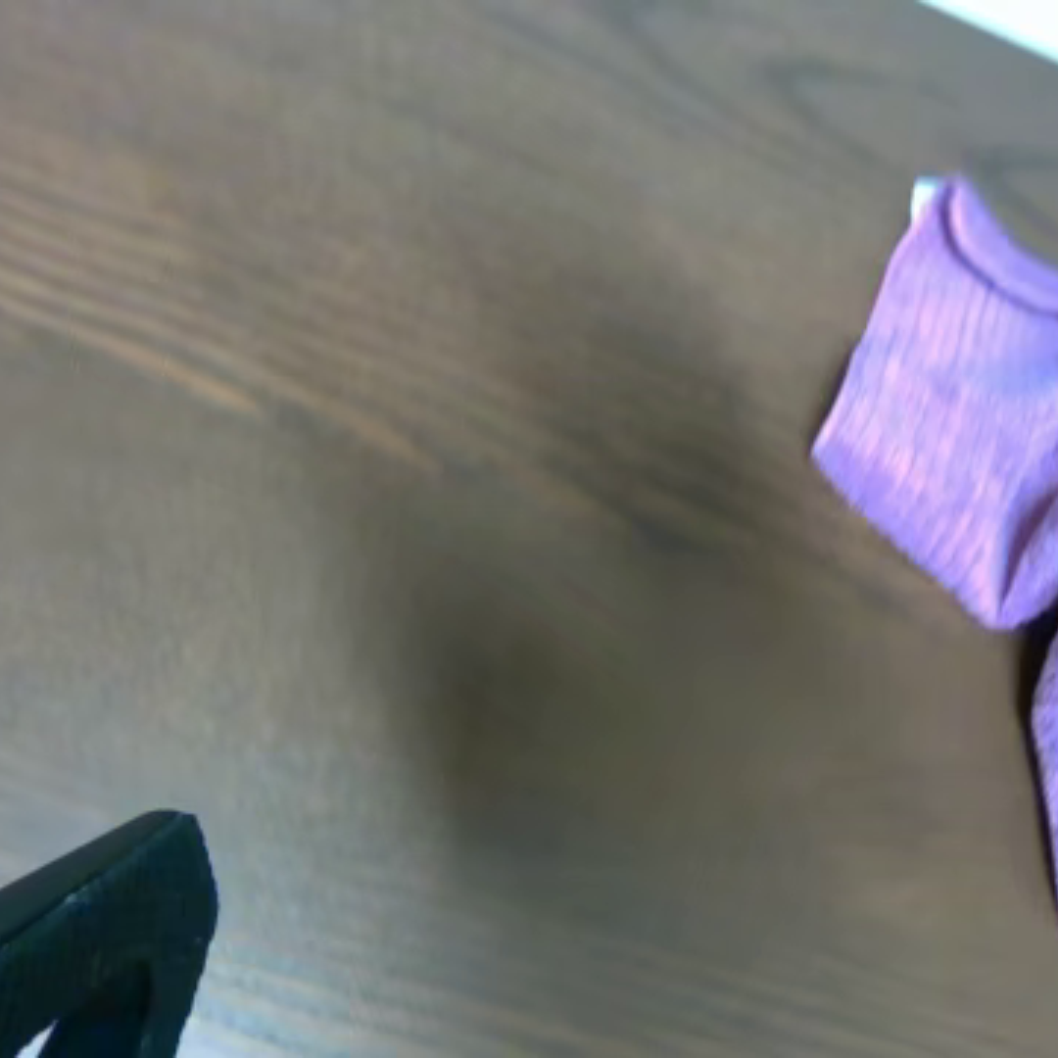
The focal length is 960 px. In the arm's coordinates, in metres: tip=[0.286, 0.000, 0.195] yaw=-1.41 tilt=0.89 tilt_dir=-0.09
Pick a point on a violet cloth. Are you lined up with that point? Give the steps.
Violet cloth: pixel (1027, 445)
Spot straight below the gripper: (420, 905)
Error right in the image: about 0.229 m
Error up in the image: about 0.184 m
Image right, in the arm's axes = (cos(yaw), sin(yaw)) = (cos(-1.41), sin(-1.41)) = (0.160, -0.987)
Image up, in the arm's axes = (-sin(yaw), cos(yaw)) = (0.987, 0.160)
Move = error right * image right + error up * image up = 0.229 * (0.160, -0.987) + 0.184 * (0.987, 0.160) = (0.218, -0.197) m
Goal = tip + move = (0.286, 0.000) + (0.218, -0.197) = (0.504, -0.197) m
Distance to move = sqrt(0.218^2 + (-0.197)^2) = 0.294 m
Lined up (within 0.02 m)? 0.294 >= 0.02, so no
